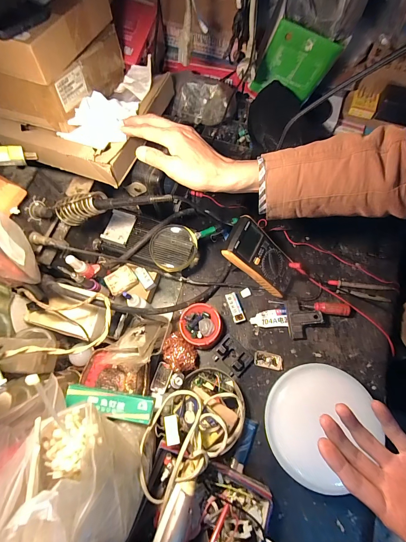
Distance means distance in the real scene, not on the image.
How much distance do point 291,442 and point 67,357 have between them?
0.428 metres

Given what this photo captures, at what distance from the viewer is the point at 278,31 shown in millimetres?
462

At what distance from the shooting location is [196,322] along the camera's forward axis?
1.679 feet

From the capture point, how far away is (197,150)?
0.354 metres

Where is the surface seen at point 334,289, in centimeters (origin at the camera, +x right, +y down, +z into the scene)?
(27.5, 3.8, 55.3)

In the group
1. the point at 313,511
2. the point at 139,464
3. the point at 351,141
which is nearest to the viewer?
the point at 351,141

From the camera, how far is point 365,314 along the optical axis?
53.7cm

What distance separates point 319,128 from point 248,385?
0.590m

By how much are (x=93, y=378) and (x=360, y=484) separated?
40.4cm

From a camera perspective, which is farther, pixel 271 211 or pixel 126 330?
pixel 126 330

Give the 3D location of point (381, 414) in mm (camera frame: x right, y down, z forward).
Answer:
(187, 151, 277)

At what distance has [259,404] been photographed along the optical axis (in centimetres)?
49.6

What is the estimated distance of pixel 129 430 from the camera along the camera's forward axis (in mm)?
413

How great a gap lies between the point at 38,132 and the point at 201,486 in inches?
24.23

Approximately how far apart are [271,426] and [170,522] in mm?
192

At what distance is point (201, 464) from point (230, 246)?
336 mm

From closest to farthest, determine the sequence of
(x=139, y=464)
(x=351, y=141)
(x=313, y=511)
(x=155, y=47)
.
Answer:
(x=351, y=141) → (x=139, y=464) → (x=313, y=511) → (x=155, y=47)

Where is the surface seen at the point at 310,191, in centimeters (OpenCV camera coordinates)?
(14.5, -10.6, 35.5)

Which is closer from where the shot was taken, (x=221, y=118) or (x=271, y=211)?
(x=271, y=211)

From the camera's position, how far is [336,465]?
261 mm

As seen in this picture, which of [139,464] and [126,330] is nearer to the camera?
[139,464]

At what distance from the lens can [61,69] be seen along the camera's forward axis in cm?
36.8

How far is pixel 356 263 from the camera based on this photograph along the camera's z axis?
0.578 meters
